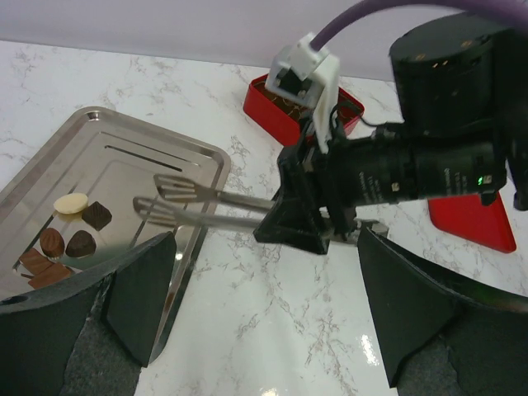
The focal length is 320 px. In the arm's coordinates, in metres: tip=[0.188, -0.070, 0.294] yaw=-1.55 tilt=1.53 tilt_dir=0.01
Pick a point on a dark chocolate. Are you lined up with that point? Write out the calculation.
Dark chocolate: at (52, 242)
Where the gripper would land if lowered vertically: (198, 360)
Gap right in the picture ≈ -0.190 m
Gap up in the picture ≈ 0.114 m
Picture right, in the arm's axes = (cos(yaw), sin(yaw)) = (cos(-1.55), sin(-1.55)) = (0.021, -1.000)
Picture up, in the arm's axes = (-sin(yaw), cos(yaw)) = (1.000, 0.021)
Move = gap right × picture right + gap up × picture up = -0.190 × (0.021, -1.000) + 0.114 × (1.000, 0.021) = (0.110, 0.192) m
Goal = tip + move = (0.188, -0.070) + (0.110, 0.192) = (0.298, 0.122) m
Distance to move = √(0.110² + 0.192²) = 0.221 m
Lined up (within 0.02 m)? 0.221 ≥ 0.02, so no
